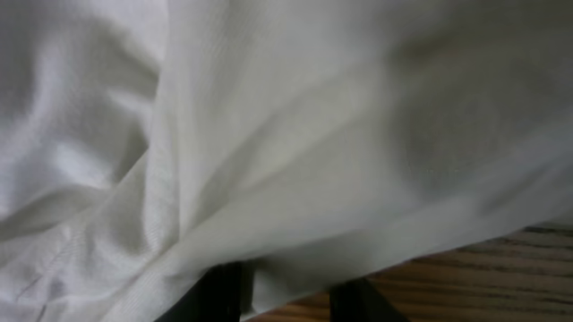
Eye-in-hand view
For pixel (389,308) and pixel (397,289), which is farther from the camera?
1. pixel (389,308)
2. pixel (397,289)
2
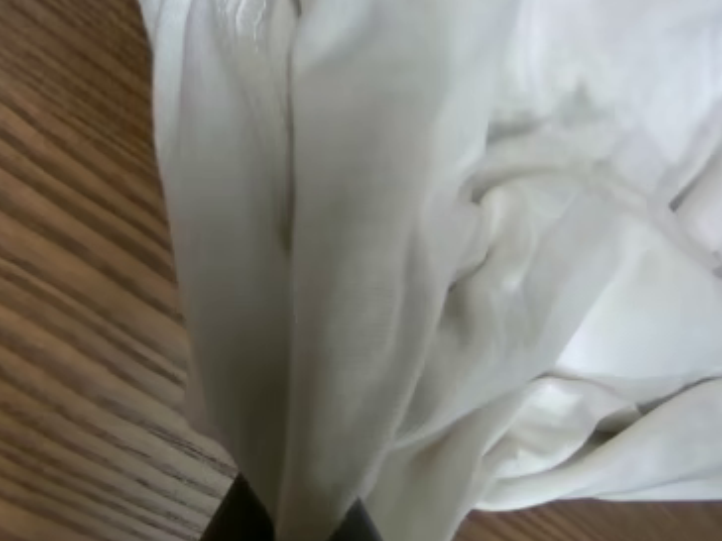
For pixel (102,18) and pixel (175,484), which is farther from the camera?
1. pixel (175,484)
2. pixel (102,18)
1
